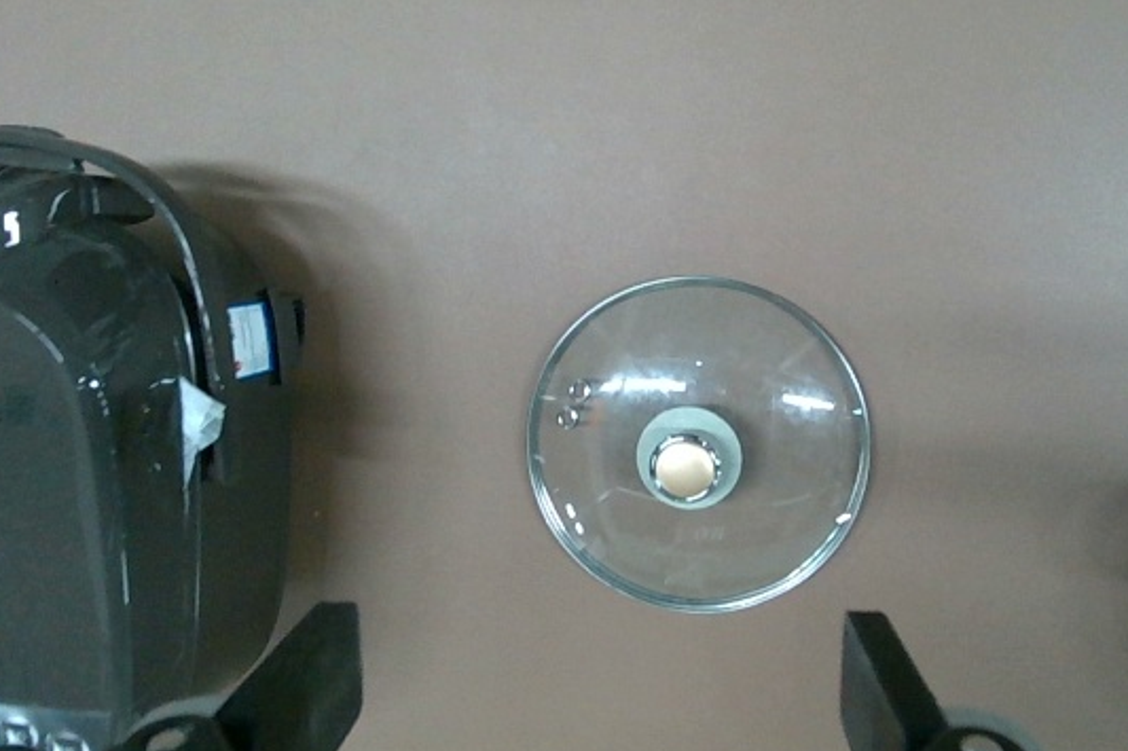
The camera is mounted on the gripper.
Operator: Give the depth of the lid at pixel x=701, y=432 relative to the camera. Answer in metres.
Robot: 0.535 metres
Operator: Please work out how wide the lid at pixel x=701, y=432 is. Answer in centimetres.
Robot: 24.1 centimetres
